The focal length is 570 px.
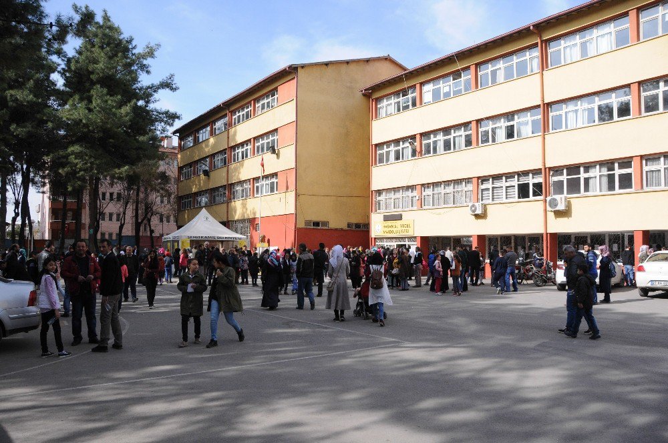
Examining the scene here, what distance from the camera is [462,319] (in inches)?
516

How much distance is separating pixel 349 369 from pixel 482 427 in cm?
287

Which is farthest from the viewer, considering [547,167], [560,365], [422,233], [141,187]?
[141,187]

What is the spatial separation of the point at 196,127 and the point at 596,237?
41.1 meters

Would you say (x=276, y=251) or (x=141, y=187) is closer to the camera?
(x=276, y=251)

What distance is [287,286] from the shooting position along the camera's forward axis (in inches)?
893

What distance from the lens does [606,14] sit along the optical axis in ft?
81.9

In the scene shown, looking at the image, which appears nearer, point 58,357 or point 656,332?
point 58,357

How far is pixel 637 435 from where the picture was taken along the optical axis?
486 cm

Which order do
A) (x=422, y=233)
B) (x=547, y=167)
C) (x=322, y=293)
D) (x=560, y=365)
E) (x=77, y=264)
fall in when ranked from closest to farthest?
(x=560, y=365) → (x=77, y=264) → (x=322, y=293) → (x=547, y=167) → (x=422, y=233)

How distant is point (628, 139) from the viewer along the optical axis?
24.0 metres

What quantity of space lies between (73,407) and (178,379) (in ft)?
4.97

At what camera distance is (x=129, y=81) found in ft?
120

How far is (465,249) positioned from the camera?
22.0 metres

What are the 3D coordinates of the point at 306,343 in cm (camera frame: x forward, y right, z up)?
(1004, -48, -215)

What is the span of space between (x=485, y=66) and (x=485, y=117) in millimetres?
2870

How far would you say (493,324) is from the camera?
40.1 ft

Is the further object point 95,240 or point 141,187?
point 141,187

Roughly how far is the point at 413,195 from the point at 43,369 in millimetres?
28155

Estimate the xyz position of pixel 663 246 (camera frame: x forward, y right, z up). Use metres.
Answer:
(23.81, 13.78, -1.05)

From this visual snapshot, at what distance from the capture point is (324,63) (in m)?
39.0

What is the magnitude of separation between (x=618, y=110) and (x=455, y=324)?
17.0m

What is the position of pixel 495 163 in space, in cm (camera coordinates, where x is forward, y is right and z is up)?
(2956, 837, 300)
